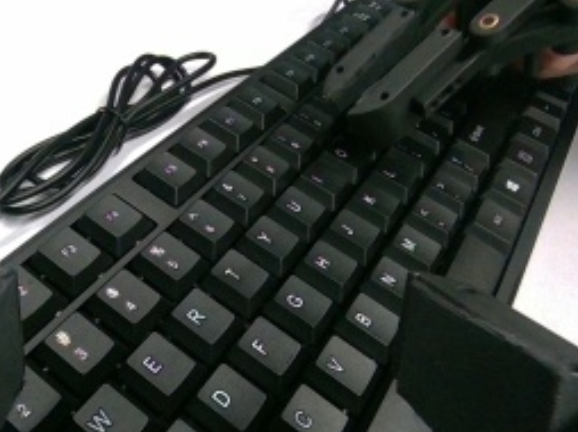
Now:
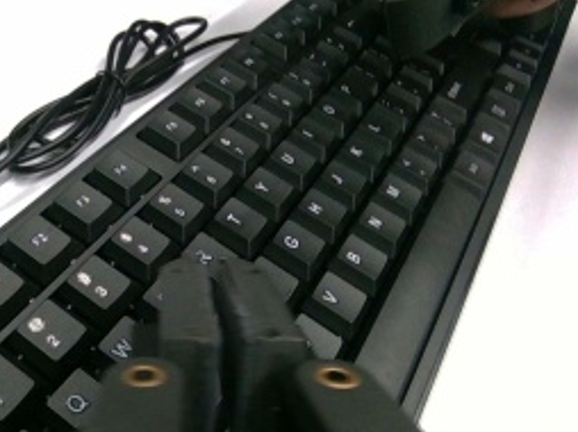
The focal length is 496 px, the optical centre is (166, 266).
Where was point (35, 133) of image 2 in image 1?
[28, 171]
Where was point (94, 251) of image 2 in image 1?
[76, 307]
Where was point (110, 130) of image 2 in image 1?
[108, 170]
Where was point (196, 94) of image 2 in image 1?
[199, 134]
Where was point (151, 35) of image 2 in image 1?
[157, 69]
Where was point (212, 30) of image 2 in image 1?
[222, 66]
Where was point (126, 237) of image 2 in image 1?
[112, 292]
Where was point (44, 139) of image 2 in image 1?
[37, 178]
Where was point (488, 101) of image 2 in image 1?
[513, 145]
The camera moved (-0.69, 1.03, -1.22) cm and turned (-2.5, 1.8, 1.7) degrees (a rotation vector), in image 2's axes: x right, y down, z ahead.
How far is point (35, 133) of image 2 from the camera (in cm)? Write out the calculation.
Same point in image 1: (28, 171)
Lens distortion: small
Corrected for the turn = (28, 171) rotated by (2.5, -1.8, -1.7) degrees = (7, 152)
Disparity in x = 7 - 35 = -28 px
Pixels from centre = 7 - 166 = -159 px
Depth = (focal length × move right - pixels from centre × move ahead) / disparity = (496 × (-0.69) - (-159) × (-1.22)) / (-28) = (-342.24 - 193.98) / (-28) = -536.22 / (-28) = 19.2 cm
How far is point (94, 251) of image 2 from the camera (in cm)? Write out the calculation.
Same point in image 1: (76, 307)
Lens distortion: small
Corrected for the turn = (76, 307) rotated by (2.5, -1.8, -1.7) degrees = (61, 288)
Disparity in y = 288 - 251 = 37 px
Pixels from centre = 288 - 266 = 22 px
Depth = (focal length × move down - pixels from centre × move ahead) / disparity = (496 × 1.03 - 22 × (-1.22)) / 37 = (510.88 - (-26.84)) / 37 = 537.72 / 37 = 14.5 cm
